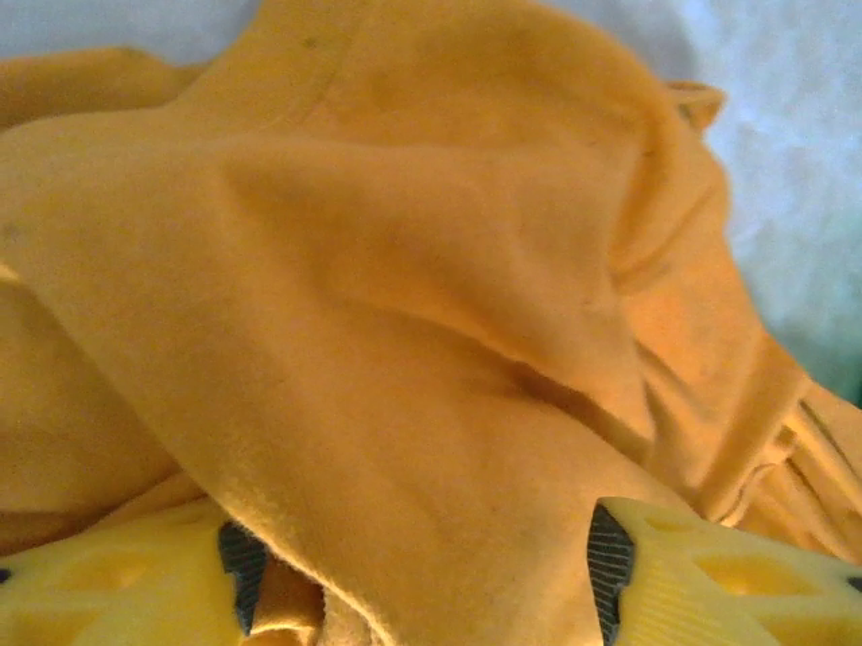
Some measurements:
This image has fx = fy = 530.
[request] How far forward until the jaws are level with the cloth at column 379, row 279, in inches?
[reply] Roughly 1.3 in ahead of the tips.
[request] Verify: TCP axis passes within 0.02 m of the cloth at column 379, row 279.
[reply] No
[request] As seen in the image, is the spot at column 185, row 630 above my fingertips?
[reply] No.
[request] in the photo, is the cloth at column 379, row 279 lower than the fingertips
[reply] No.
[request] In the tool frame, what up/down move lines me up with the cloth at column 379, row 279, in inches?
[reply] Move 1.3 in up.
